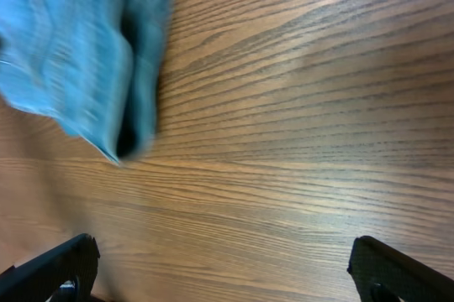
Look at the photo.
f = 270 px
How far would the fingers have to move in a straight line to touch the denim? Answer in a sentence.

The gap between the jaw tips and the denim is about 0.260m.

